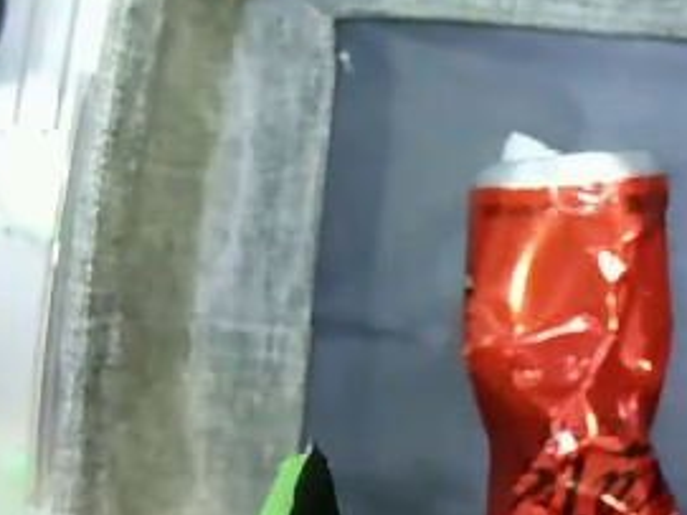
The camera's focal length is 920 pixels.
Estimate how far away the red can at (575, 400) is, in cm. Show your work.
Actual size ≈ 4.4 cm
Edges: (479, 403), (659, 398)
Apparent size = √((659 − 479)² + (403 − 398)²) = 180 px
Distance from the camera = focal length × actual size / apparent size = 920 × 4.4 / 180 = 22.5 cm
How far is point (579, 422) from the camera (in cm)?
20.9
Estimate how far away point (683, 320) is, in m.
0.26
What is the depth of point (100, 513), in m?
0.24
